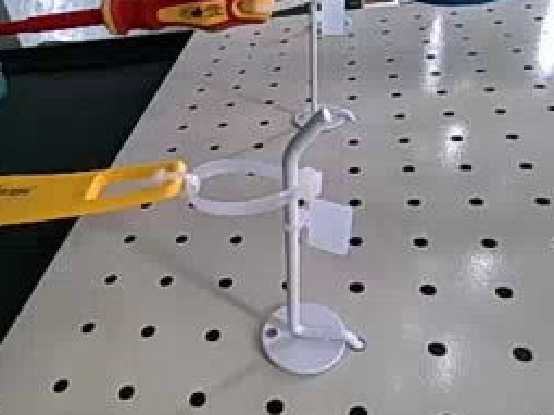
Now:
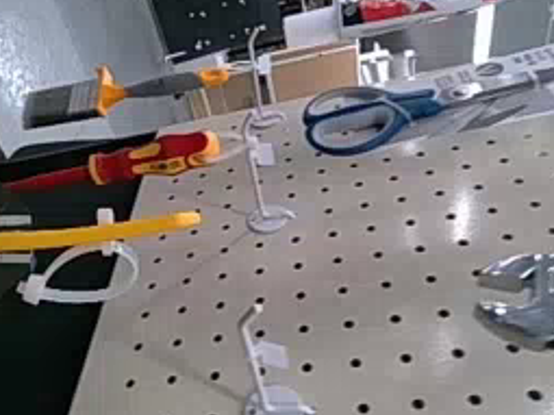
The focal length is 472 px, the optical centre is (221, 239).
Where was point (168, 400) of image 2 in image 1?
[156, 306]
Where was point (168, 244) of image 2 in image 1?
[188, 134]
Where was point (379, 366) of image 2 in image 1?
[459, 297]
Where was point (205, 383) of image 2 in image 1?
[211, 291]
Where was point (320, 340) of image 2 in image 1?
[378, 257]
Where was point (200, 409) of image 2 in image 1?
[199, 321]
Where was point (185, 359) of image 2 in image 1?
[189, 259]
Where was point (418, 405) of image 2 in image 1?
[520, 356]
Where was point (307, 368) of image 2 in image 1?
[357, 288]
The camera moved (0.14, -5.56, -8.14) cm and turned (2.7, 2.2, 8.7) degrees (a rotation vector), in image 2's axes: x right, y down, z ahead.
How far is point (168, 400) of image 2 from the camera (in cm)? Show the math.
In image 1: (156, 306)
Lens distortion: small
With the camera's turn undone = (156, 306) rotated by (-2.7, -2.2, -8.7) degrees = (150, 340)
Shift in y = 340 - 400 = -60 px
Pixels from centre = 340 - 239 = 101 px
Depth = (focal length · move down - pixels from centre · move ahead) / shift = (472 · (-5.56) - 101 · (-8.14)) / (-60) = (-2624.32 - (-822.14)) / (-60) = -1802.18 / (-60) = 30.0 cm
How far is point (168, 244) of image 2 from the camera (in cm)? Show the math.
In image 1: (188, 134)
Lens distortion: small
With the camera's turn undone = (188, 134) rotated by (-2.7, -2.2, -8.7) degrees = (156, 164)
Shift in y = 164 - 244 = -80 px
Pixels from centre = 164 - 239 = -75 px
Depth = (focal length · move down - pixels from centre · move ahead) / shift = (472 · (-5.56) - (-75) · (-8.14)) / (-80) = (-2624.32 - 610.5) / (-80) = -3234.82 / (-80) = 40.4 cm
